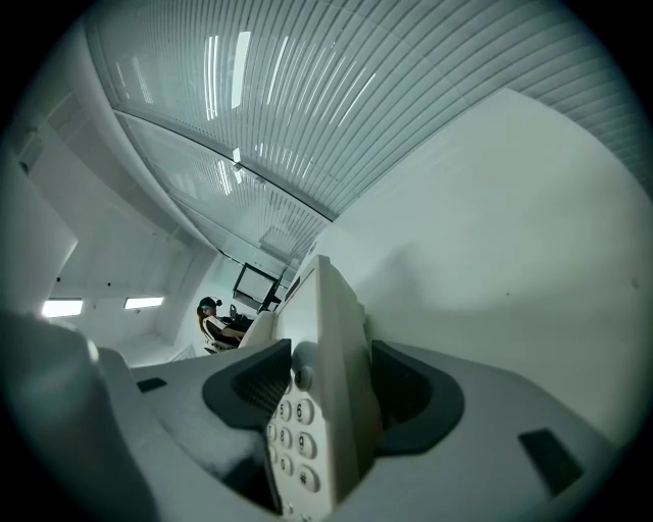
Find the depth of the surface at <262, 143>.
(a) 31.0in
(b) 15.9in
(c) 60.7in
(b) 15.9in
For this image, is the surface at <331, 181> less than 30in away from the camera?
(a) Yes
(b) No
(a) Yes
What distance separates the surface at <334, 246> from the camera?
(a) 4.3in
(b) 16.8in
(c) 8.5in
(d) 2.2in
(b) 16.8in
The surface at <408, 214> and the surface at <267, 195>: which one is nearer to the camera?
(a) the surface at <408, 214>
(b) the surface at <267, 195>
(a) the surface at <408, 214>
